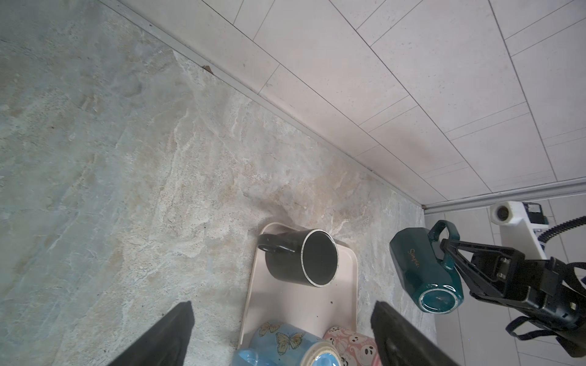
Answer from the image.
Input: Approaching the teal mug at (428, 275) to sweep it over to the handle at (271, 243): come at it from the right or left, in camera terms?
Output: Right.
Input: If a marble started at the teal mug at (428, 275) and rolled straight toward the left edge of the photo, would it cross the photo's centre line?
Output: Yes.
